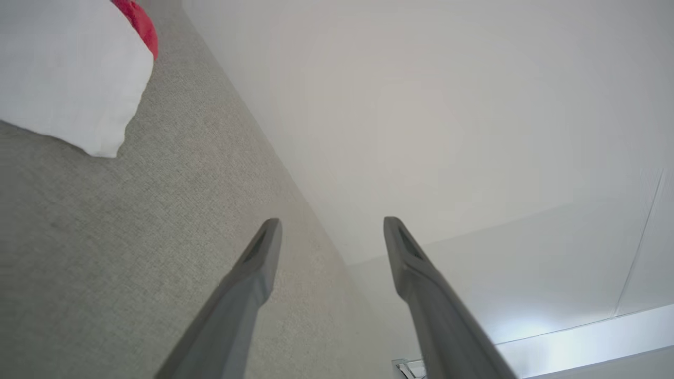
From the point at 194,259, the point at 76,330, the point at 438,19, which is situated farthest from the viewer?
the point at 438,19

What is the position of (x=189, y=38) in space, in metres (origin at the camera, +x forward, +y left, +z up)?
(0.296, 0.172, 0.168)

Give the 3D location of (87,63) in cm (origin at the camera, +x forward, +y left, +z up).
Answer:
(14.3, 14.5, 6.9)

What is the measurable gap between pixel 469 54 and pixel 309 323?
0.513 metres

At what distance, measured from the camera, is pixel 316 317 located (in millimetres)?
302

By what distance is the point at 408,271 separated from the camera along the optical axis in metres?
0.072

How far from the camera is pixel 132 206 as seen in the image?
16.4 centimetres

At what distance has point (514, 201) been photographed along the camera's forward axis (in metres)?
0.635

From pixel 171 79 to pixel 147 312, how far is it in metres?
0.198

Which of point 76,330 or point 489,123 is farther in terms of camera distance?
point 489,123

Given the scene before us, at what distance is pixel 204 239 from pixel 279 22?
1.378ft

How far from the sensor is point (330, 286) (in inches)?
14.33

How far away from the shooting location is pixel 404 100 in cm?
52.2

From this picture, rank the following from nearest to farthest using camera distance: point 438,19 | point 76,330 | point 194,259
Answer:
point 76,330
point 194,259
point 438,19

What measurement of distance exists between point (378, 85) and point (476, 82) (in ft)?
0.619

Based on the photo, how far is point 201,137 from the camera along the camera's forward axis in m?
0.243

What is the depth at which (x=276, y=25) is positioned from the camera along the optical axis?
0.462 metres

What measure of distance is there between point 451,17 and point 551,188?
0.470 meters

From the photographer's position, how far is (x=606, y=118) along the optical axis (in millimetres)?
508

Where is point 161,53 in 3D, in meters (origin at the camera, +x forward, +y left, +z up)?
(0.239, 0.165, 0.121)

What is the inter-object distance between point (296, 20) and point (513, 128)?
1.593 ft

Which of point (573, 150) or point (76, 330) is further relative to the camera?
point (573, 150)
